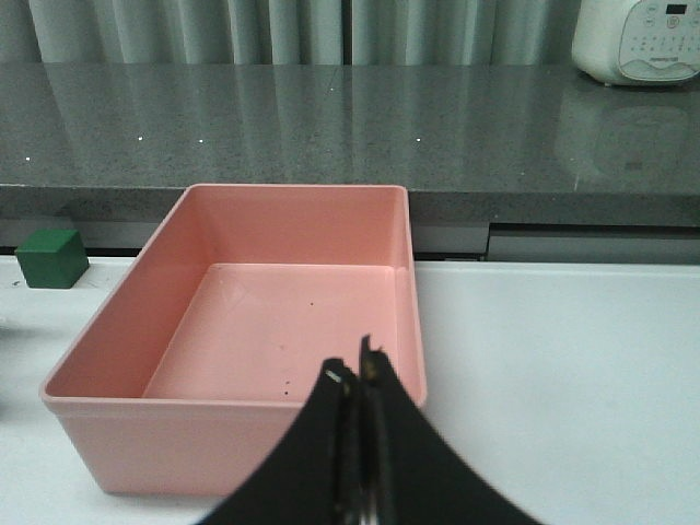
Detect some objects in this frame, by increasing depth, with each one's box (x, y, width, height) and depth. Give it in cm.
1. pink plastic bin: [42, 185, 385, 309]; 52.6 cm
2. green block: [15, 230, 74, 59]; 58.5 cm

